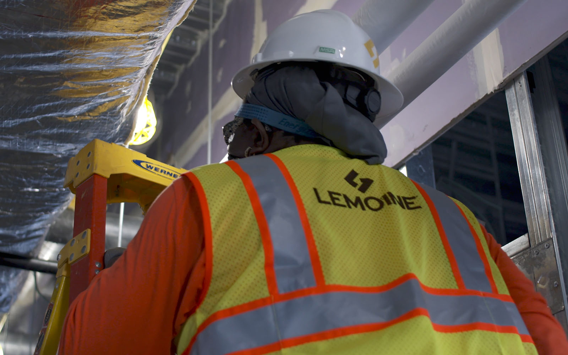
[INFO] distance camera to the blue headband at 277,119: 1.4 m.
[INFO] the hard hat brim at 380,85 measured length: 0.3 m.
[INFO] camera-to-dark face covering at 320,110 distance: 1.4 m.
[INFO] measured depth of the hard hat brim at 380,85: 1.8 m.
